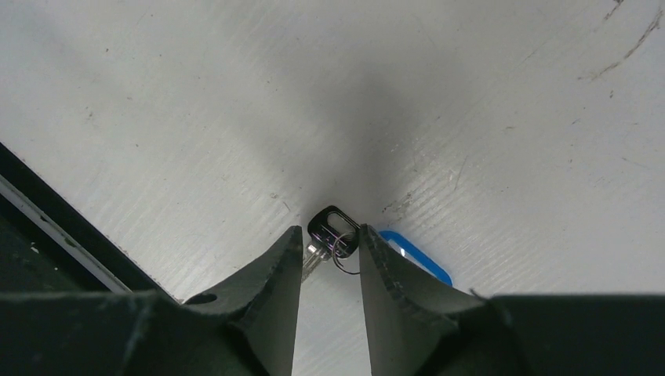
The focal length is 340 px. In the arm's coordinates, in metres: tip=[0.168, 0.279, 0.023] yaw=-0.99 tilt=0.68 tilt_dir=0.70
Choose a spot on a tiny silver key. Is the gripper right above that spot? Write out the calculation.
Tiny silver key: at (329, 223)
Where the gripper would land: (332, 225)
Offset right in the picture ≈ -0.001 m
Offset up in the picture ≈ 0.001 m
Picture right, in the arm's axes = (cos(yaw), sin(yaw)) = (cos(-0.99), sin(-0.99)) = (0.549, -0.836)
Picture up, in the arm's axes = (-sin(yaw), cos(yaw)) = (0.836, 0.549)
Move = offset right × picture right + offset up × picture up = -0.001 × (0.549, -0.836) + 0.001 × (0.836, 0.549) = (0.000, 0.001) m
Goal = tip + move = (0.168, 0.279) + (0.000, 0.001) = (0.168, 0.280) m
Length of the move = √(0.000² + 0.001²) = 0.001 m
Lined up (within 0.02 m)? 0.001 < 0.02, so yes
